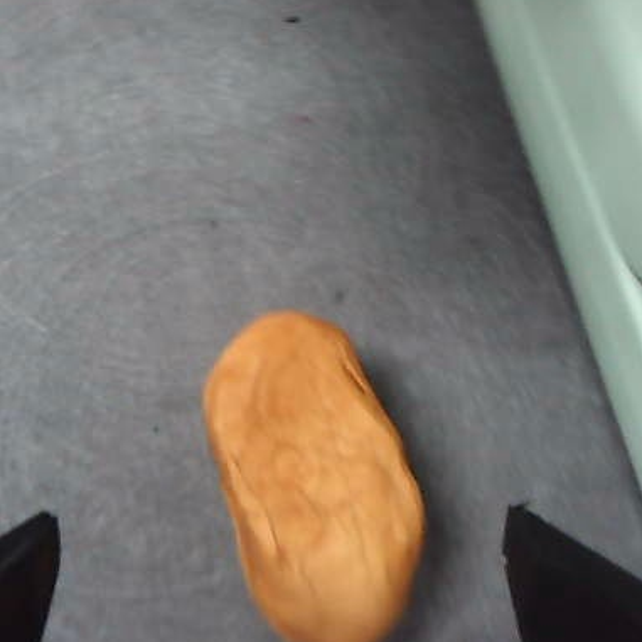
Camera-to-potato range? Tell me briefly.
Somewhere near 7.6 in.

